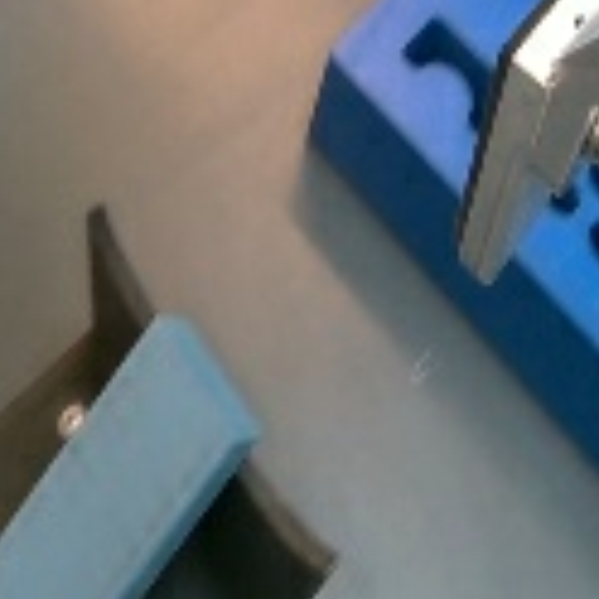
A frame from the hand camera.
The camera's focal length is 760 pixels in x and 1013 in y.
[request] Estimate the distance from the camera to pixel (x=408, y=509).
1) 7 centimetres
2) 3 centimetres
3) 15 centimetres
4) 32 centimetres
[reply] 4
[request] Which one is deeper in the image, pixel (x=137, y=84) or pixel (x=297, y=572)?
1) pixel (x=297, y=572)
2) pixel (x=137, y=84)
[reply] 2
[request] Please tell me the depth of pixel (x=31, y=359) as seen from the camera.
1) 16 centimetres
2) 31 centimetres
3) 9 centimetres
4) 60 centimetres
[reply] 2
